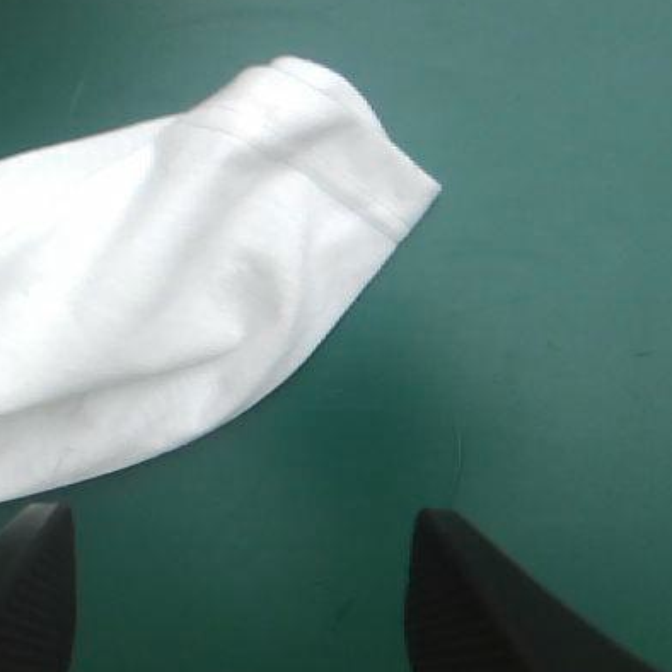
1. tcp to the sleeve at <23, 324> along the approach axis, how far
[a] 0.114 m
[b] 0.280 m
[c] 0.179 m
[a] 0.114 m
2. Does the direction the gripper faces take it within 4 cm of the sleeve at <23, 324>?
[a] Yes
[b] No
[b] No
